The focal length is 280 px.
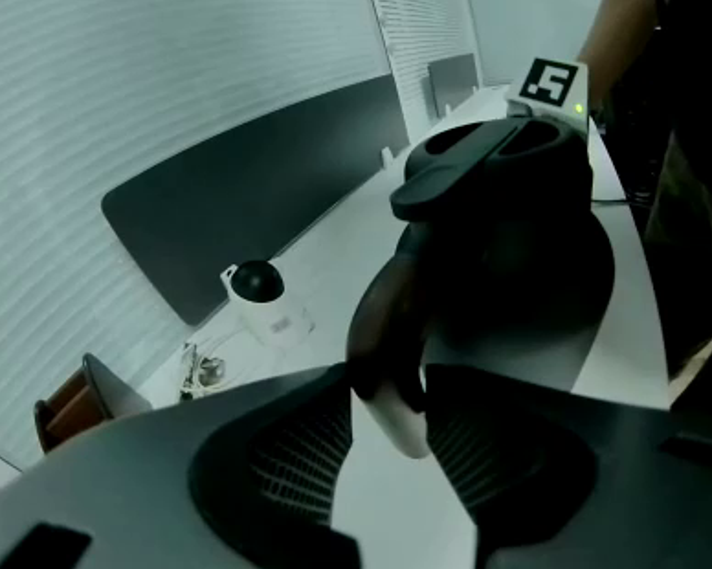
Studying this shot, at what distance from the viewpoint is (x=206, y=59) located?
0.358 meters

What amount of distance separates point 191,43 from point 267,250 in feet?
1.309

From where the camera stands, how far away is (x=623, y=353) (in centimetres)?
20.3

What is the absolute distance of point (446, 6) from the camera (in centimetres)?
94.6

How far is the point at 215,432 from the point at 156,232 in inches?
16.11

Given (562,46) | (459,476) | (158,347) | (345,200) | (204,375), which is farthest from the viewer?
(562,46)

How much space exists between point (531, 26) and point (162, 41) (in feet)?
6.601

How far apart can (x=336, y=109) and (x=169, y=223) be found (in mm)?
438

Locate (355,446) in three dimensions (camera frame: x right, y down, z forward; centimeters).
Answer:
(-0.3, 15.4, 25.3)

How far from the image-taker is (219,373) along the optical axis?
36.7cm

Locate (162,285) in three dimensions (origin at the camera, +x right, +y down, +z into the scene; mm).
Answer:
(-289, 11, 382)

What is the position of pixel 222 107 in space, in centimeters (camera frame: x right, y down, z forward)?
(-24.9, -30.5, 41.3)

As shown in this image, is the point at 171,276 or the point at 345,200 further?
the point at 345,200

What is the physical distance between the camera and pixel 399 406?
0.331 ft

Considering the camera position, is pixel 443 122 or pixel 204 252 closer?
pixel 204 252

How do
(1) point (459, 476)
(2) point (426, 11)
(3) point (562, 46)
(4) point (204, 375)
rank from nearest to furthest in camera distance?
(1) point (459, 476) → (4) point (204, 375) → (2) point (426, 11) → (3) point (562, 46)

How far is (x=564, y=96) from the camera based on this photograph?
184 mm

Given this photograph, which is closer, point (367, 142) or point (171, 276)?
point (171, 276)

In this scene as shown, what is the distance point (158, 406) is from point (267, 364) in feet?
0.603

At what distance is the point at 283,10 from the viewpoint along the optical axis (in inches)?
16.41

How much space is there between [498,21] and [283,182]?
1911 mm

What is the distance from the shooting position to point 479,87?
55.79 inches

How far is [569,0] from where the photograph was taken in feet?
2.636
